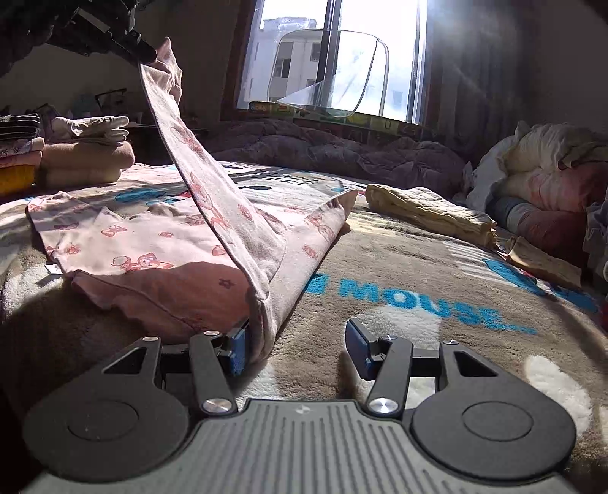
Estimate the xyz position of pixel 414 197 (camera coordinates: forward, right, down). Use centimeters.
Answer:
(55.0, 23.7, -12.5)

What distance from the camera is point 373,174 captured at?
4.596 feet

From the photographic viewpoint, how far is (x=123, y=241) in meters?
0.238

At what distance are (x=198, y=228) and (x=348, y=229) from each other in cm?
20.2

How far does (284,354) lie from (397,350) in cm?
7.6

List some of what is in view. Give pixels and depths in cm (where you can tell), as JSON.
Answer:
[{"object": "pink printed garment", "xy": [125, 243], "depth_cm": 23.5}, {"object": "window", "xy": [331, 61]}]

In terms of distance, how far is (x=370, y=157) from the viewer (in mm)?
1483

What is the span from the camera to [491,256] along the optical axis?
387 mm

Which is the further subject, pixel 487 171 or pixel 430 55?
pixel 430 55

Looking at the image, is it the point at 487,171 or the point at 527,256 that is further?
the point at 487,171

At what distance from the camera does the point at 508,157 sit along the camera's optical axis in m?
0.735

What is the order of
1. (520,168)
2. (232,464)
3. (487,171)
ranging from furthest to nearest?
(487,171) → (520,168) → (232,464)

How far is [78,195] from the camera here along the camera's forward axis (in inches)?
15.24

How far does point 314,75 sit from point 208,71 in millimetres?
832

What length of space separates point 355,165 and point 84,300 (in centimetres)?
144.1

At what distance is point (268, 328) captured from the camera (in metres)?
0.126

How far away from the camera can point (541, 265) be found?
1.170 ft

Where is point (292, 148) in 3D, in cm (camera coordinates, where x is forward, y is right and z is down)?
(150.1, -4.6, -60.3)
